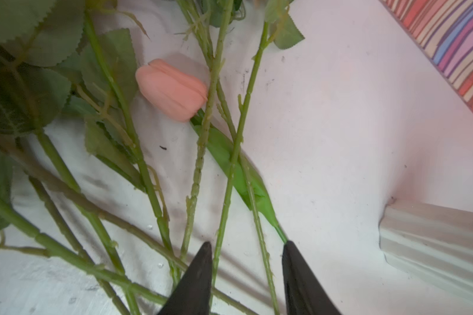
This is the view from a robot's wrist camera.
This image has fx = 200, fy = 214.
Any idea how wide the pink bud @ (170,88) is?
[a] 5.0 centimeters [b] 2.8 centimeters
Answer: [b] 2.8 centimeters
